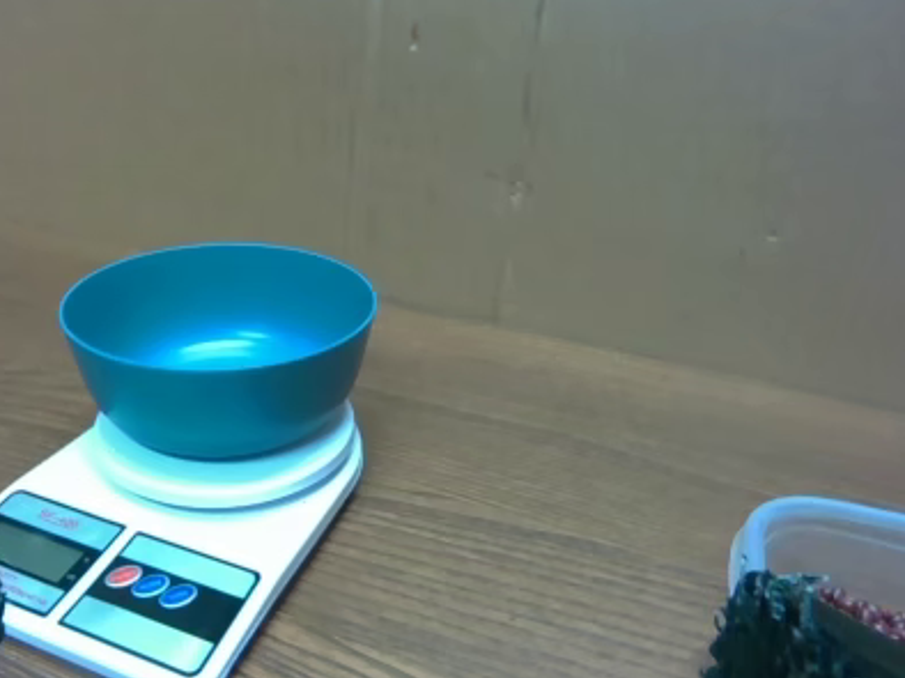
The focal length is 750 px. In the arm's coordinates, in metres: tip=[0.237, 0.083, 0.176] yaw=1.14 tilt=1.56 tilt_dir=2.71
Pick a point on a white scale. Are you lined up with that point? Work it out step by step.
White scale: at (178, 543)
Where the gripper would land if it went straight down: below the image
Gap right in the image: about -0.079 m
Gap up in the image: about 0.197 m
Image right, in the arm's axes = (cos(yaw), sin(yaw)) = (cos(1.14), sin(1.14)) = (0.418, 0.909)
Image up, in the arm's axes = (-sin(yaw), cos(yaw)) = (-0.909, 0.418)
Move = gap right * image right + gap up * image up = -0.079 * (0.418, 0.909) + 0.197 * (-0.909, 0.418) = (-0.212, 0.011) m
Target = tip + move = (0.237, 0.083) + (-0.212, 0.011) = (0.025, 0.094) m
Length of the move = sqrt((-0.212)^2 + 0.011^2) = 0.212 m
Lined up (within 0.02 m)? 0.212 >= 0.02, so no
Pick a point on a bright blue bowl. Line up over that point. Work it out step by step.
Bright blue bowl: at (217, 350)
Where the gripper would land if it went straight down: below the image
Gap right in the image: about -0.087 m
Gap up in the image: about 0.348 m
Image right, in the arm's axes = (cos(yaw), sin(yaw)) = (cos(1.14), sin(1.14)) = (0.418, 0.909)
Image up, in the arm's axes = (-sin(yaw), cos(yaw)) = (-0.909, 0.418)
Move = gap right * image right + gap up * image up = -0.087 * (0.418, 0.909) + 0.348 * (-0.909, 0.418) = (-0.353, 0.066) m
Target = tip + move = (0.237, 0.083) + (-0.353, 0.066) = (-0.116, 0.149) m
Length of the move = sqrt((-0.353)^2 + 0.066^2) = 0.359 m
Already lined up (within 0.02 m)? 0.359 >= 0.02, so no
